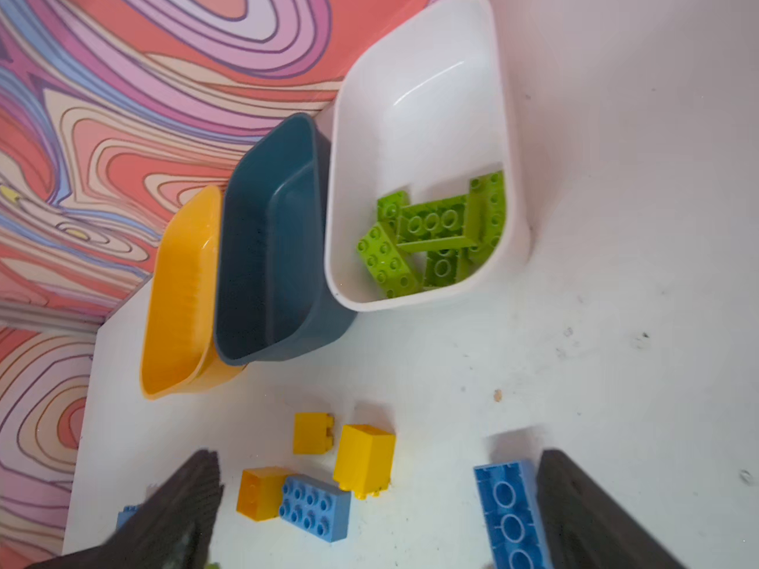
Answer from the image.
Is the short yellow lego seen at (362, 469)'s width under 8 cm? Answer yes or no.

Yes.

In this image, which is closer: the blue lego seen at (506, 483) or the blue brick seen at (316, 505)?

The blue lego.

